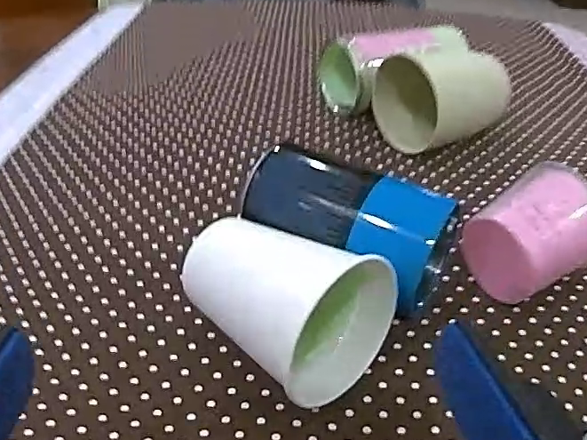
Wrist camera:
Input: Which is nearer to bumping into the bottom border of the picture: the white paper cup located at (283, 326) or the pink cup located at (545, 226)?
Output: The white paper cup
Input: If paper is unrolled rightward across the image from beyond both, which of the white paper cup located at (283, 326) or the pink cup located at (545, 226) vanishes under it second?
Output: The pink cup
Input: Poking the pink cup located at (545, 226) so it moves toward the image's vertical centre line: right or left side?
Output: Right
